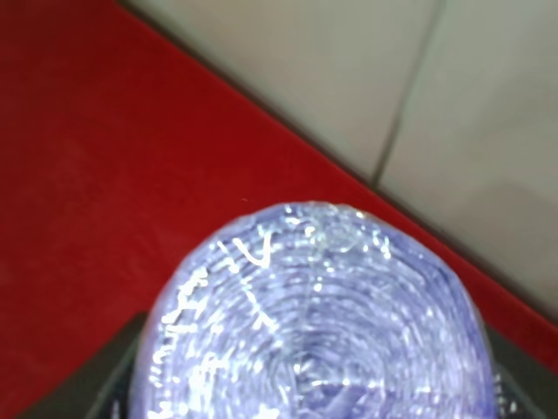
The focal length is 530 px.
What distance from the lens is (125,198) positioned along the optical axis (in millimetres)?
317

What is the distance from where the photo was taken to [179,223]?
12.27 inches

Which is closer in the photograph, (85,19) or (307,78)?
(307,78)

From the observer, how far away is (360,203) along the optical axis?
1.056ft

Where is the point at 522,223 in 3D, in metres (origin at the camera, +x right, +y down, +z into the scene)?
(0.122, 0.006, 0.272)

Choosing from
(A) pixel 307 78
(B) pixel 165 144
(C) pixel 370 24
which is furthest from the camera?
(B) pixel 165 144

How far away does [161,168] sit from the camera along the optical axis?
0.325 meters

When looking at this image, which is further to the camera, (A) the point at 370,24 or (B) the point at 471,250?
(B) the point at 471,250

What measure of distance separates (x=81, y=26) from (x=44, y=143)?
0.093m

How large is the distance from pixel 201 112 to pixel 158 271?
4.22 inches

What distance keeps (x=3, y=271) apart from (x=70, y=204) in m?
0.050

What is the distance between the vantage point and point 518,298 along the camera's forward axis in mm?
318

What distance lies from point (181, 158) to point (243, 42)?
0.080 meters

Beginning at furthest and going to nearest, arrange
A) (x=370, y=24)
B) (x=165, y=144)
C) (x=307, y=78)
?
(x=165, y=144) > (x=307, y=78) > (x=370, y=24)

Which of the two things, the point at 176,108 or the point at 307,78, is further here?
the point at 176,108

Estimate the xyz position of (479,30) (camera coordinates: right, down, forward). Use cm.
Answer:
(7.5, -6.8, 20.2)

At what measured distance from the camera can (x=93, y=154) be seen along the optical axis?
1.075ft

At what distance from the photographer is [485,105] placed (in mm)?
228

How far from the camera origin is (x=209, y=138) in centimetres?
33.4

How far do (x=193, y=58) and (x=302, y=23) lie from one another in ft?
0.439

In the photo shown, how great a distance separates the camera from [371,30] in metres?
0.242

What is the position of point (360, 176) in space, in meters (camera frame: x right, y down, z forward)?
(0.051, -0.022, 0.342)

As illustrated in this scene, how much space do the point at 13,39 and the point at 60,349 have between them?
216 mm
